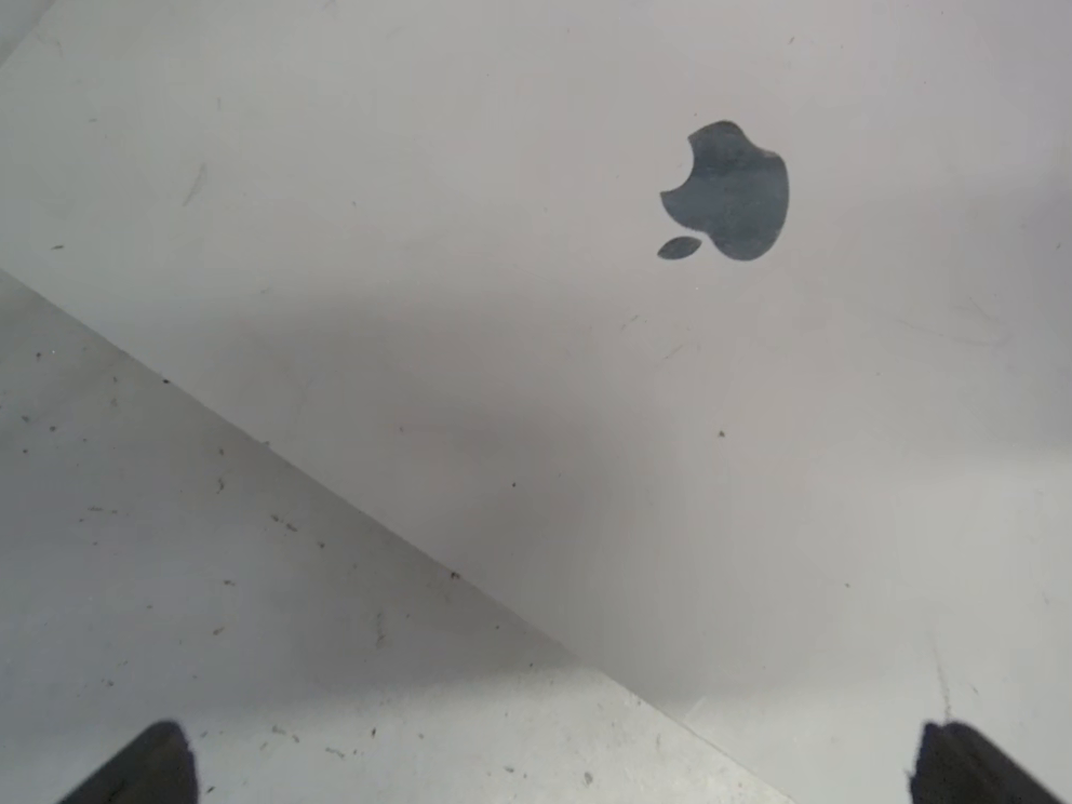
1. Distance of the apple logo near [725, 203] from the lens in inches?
7.0 inches.
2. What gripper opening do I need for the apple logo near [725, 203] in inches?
1.0 inches.
